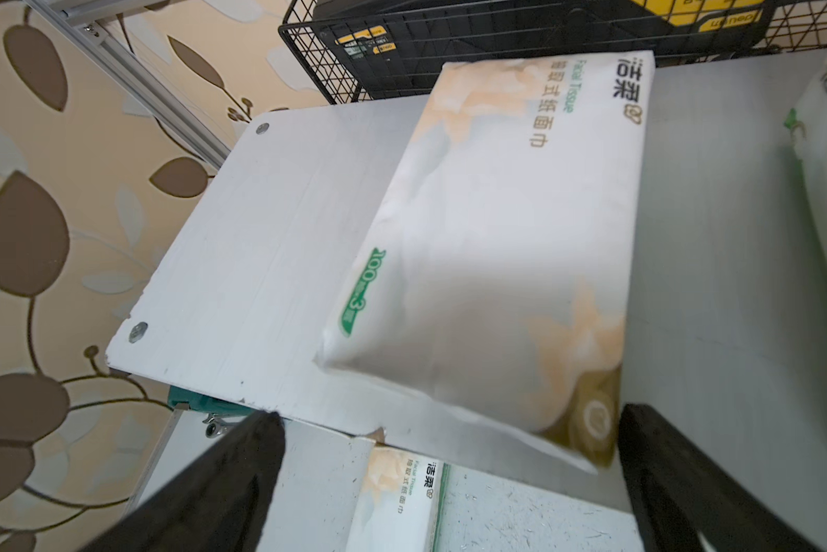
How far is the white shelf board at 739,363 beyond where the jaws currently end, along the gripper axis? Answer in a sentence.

The white shelf board at 739,363 is 1.2 inches ahead.

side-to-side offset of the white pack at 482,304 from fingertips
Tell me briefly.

Something like 0.4 inches to the right.

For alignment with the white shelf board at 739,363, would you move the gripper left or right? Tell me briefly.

Should be right.

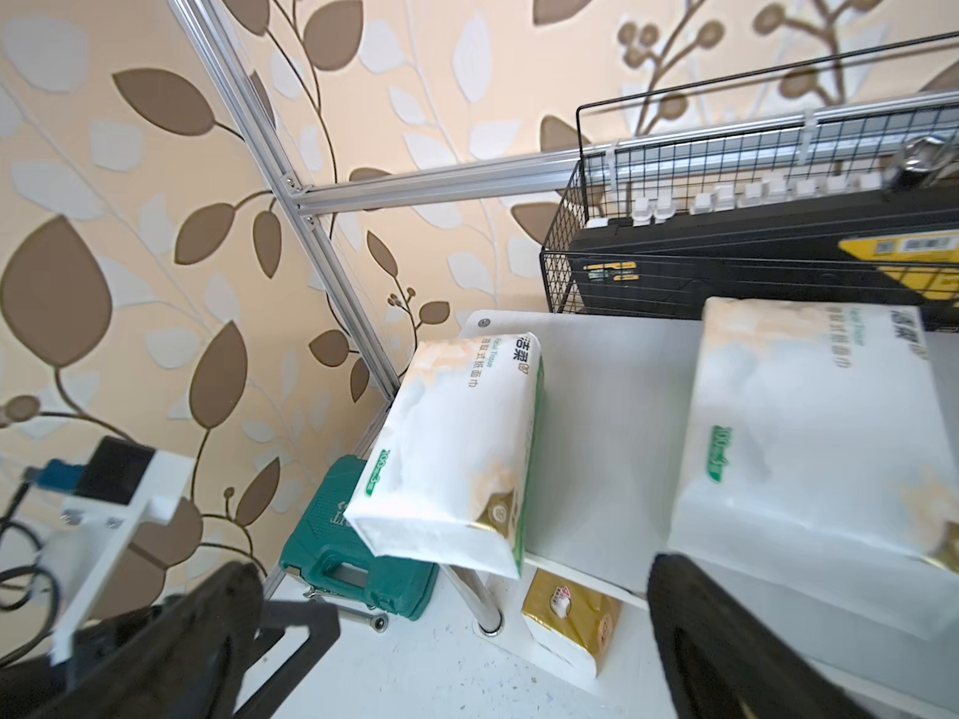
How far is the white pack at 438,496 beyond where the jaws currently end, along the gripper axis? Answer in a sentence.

The white pack at 438,496 is 3.4 inches ahead.

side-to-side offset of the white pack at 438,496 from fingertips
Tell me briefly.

Something like 0.1 inches to the left.

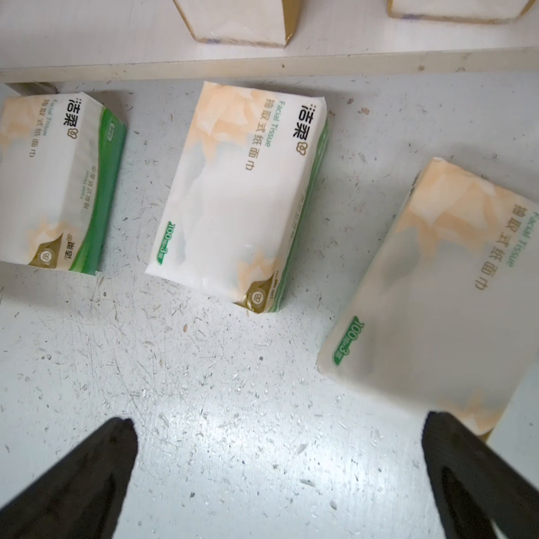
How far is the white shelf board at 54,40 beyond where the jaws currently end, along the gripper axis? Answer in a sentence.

The white shelf board at 54,40 is 8.8 inches ahead.

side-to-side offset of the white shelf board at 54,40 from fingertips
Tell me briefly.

Something like 6.8 inches to the left.

